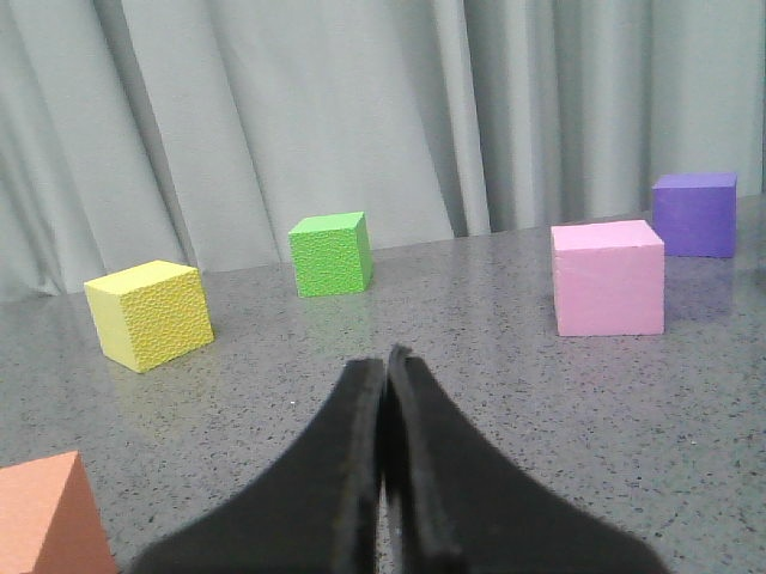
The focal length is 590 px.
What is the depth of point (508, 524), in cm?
6.2
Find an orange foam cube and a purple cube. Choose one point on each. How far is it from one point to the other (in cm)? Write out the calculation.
Orange foam cube: pixel (52, 531), depth ~ 17.4 cm
Purple cube: pixel (695, 203), depth ~ 48.3 cm
Difference across the image ~ 37.4 cm
Depth difference = 48.3 - 17.4 = 30.9 cm
Distance = sqrt(difference across the image**2 + depth difference**2) = sqrt(37.4**2 + 30.9**2) = 48.5 cm
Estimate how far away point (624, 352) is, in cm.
35.3
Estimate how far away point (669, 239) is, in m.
0.502
